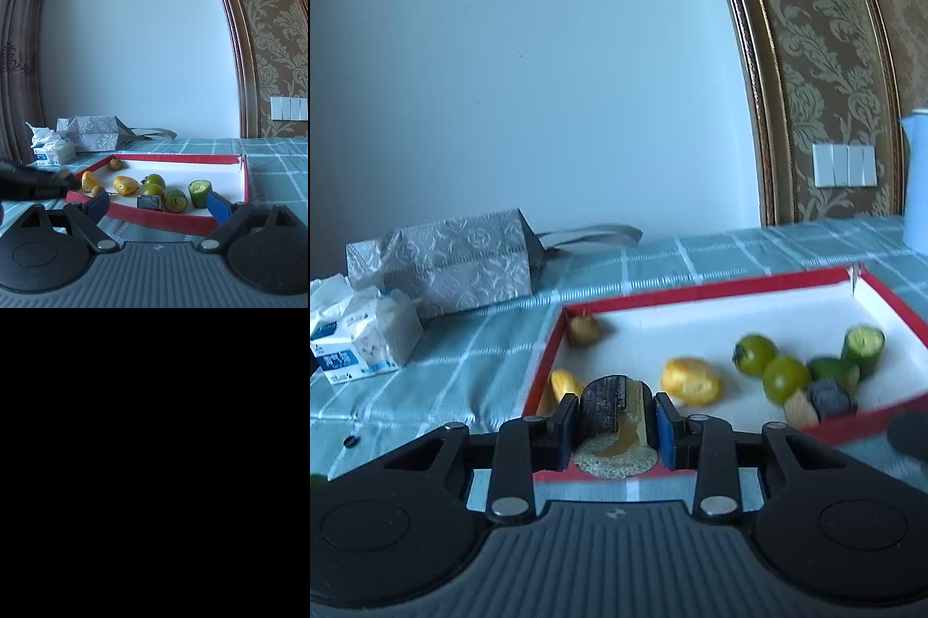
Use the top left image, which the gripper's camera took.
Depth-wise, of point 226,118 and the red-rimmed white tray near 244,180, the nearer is the red-rimmed white tray near 244,180.
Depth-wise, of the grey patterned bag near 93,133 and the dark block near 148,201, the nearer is the dark block.
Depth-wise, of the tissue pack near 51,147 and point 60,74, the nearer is the tissue pack near 51,147.
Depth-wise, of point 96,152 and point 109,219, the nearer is point 109,219.
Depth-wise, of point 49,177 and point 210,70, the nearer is point 49,177.
